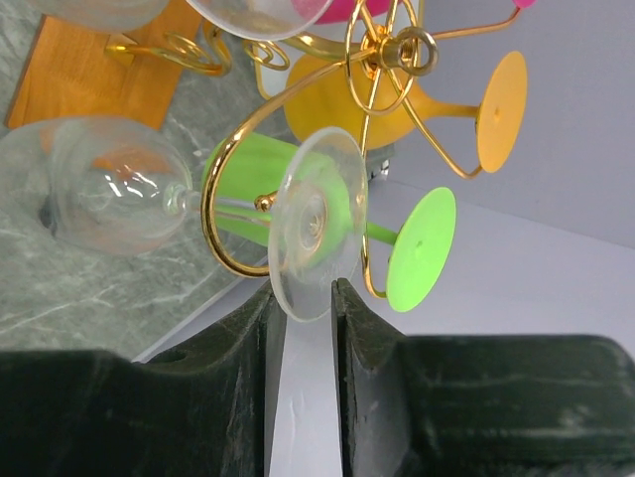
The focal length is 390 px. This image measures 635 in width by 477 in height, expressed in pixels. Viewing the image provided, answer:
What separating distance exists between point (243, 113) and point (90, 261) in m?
0.253

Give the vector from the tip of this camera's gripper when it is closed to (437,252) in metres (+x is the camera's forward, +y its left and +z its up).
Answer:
(0.094, -0.073, 0.006)

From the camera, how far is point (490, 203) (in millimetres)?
665

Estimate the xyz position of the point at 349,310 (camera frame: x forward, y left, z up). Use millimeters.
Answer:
(104, -7, -20)

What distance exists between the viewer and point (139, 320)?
48.8 centimetres

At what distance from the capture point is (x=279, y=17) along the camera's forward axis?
0.368ft

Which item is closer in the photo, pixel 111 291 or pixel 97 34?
pixel 97 34

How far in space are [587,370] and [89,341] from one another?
523 mm

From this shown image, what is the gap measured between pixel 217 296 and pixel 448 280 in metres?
0.341

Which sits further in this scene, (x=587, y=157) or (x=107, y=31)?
(x=587, y=157)

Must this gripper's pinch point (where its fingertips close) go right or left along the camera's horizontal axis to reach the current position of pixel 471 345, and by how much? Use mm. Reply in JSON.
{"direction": "right", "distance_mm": 16}

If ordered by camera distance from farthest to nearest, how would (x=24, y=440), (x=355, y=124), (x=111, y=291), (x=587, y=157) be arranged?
(x=587, y=157) → (x=111, y=291) → (x=355, y=124) → (x=24, y=440)

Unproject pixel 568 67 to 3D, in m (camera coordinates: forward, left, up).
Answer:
(0.489, -0.308, 0.214)

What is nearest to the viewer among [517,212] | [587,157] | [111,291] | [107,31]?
[107,31]

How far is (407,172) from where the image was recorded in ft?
2.528

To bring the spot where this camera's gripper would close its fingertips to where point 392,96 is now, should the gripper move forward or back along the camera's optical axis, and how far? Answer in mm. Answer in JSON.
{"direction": "forward", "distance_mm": 127}

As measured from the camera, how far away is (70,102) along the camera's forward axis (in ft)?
1.141

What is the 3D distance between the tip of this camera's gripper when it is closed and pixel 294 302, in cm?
1.6

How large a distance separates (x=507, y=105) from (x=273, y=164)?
16.0 cm

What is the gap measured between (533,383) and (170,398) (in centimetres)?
3.3

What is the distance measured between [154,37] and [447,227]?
0.341m

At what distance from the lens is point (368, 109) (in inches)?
7.29

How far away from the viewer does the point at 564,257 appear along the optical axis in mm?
554

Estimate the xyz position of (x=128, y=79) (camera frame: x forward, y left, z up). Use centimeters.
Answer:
(37.5, 19.1, 15.2)

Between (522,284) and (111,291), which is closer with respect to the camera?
(111,291)

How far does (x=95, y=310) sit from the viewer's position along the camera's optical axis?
0.443 m

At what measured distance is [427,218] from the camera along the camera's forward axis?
21.6cm
